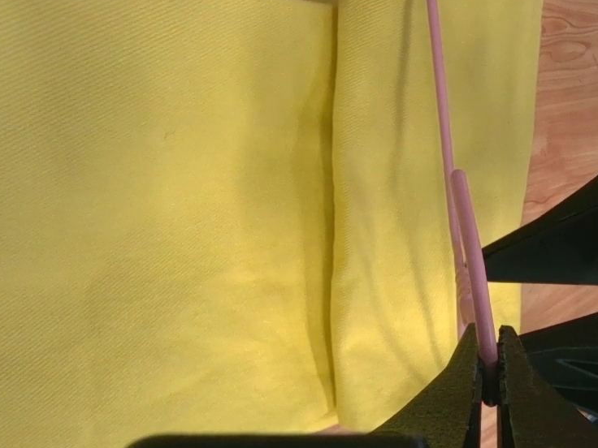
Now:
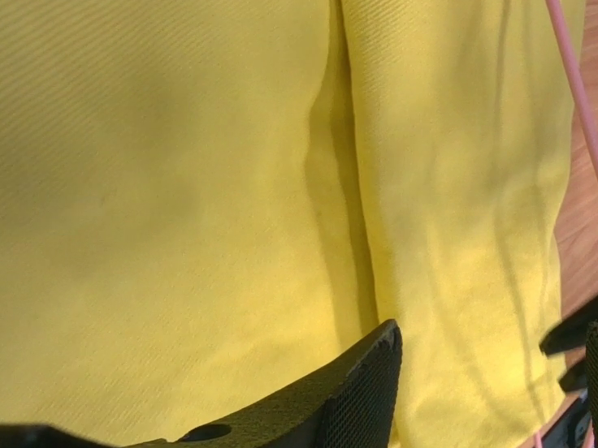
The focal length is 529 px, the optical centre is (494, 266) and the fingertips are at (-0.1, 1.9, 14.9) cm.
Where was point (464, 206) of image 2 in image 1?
[414, 189]
